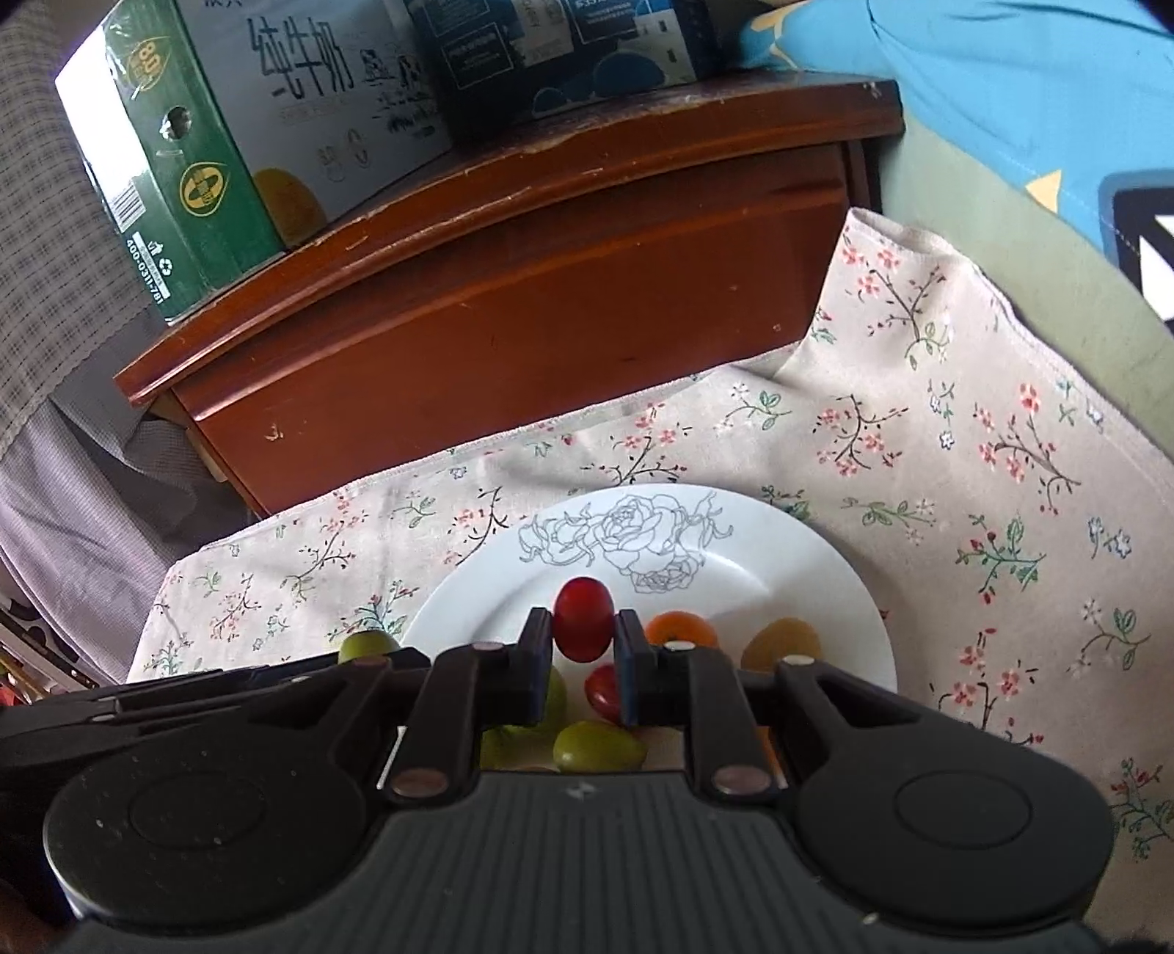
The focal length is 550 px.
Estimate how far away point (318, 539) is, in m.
0.331
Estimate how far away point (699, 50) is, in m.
0.313
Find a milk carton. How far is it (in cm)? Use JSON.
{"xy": [219, 147], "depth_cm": 18.1}
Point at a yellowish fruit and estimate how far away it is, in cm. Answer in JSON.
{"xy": [781, 643], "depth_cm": 16.8}
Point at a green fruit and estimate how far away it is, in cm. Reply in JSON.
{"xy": [599, 744], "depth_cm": 16.6}
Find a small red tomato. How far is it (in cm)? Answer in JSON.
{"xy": [582, 618], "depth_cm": 13.5}
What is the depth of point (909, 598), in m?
0.184
